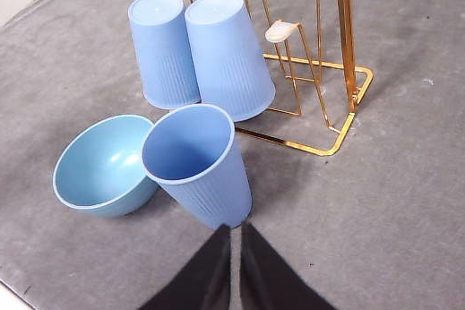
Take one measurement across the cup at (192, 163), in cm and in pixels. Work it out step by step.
Physical size ≈ 11.2 cm
Endpoints: (179, 109), (209, 226)
Size in pixels = √((209 − 179)² + (226 − 109)²) = 121 px
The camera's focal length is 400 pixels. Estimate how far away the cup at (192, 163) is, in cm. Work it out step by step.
Depth = focal length × physical size ÷ size in pixels = 400 × 11.2 ÷ 121 = 37.0 cm
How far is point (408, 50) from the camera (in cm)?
46.4
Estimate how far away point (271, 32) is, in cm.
32.7
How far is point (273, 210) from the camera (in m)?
0.387
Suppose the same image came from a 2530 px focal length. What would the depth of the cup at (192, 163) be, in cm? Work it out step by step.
Depth = focal length × physical size ÷ size in pixels = 2530 × 11.2 ÷ 121 = 234.2 cm
